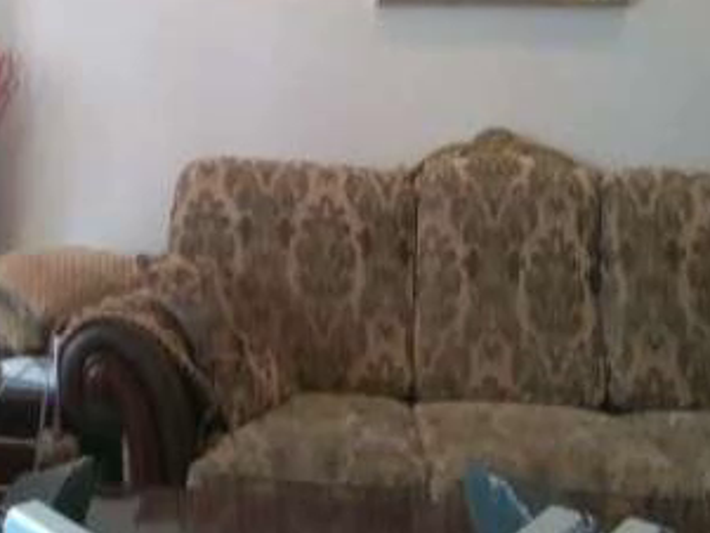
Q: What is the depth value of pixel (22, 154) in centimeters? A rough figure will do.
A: Roughly 260cm from the viewpoint.
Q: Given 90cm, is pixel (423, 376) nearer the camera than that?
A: No
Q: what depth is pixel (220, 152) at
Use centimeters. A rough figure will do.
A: 261cm from the camera.
